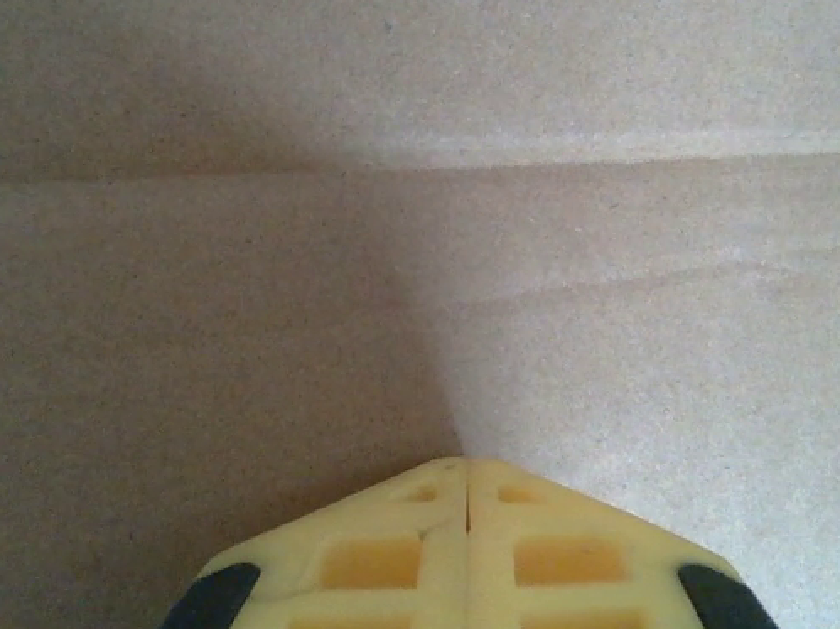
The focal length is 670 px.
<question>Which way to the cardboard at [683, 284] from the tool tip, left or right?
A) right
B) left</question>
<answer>A)</answer>
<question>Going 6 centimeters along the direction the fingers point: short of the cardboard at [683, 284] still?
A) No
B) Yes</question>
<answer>A)</answer>
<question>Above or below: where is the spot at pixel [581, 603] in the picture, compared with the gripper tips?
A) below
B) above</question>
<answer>A)</answer>
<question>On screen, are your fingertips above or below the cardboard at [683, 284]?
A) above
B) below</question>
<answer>B)</answer>
